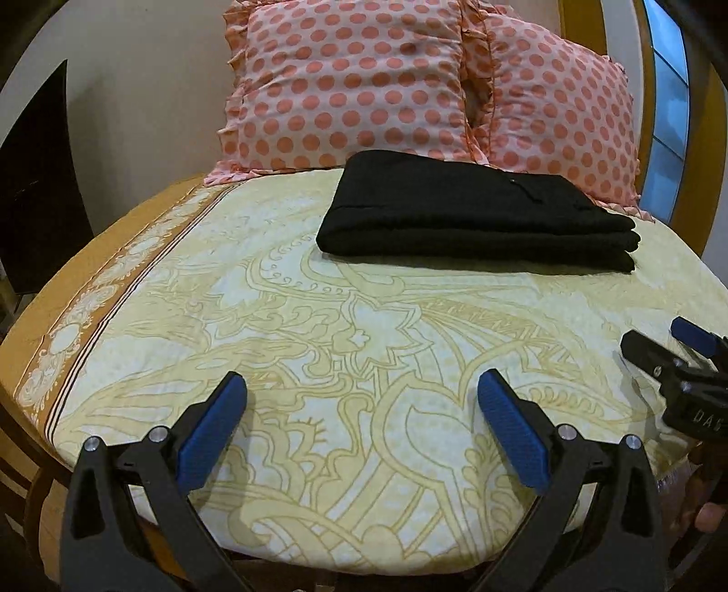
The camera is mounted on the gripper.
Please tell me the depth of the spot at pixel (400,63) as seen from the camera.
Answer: Close to 13.6 inches.
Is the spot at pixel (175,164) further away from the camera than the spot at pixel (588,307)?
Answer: yes
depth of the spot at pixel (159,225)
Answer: I'd estimate 11.5 inches.
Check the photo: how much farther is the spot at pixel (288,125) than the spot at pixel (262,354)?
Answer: Estimated 10.1 inches.
